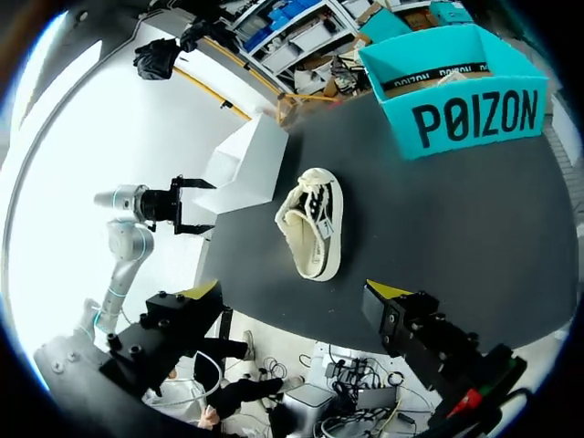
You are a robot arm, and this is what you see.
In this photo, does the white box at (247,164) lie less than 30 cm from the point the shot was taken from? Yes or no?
No

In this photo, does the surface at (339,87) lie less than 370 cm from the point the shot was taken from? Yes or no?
Yes

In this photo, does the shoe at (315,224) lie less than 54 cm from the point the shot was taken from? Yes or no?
Yes

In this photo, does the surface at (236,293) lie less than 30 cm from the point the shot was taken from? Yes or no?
No

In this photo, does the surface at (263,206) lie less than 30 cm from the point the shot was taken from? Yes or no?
No

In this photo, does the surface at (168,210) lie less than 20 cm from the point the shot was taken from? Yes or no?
No

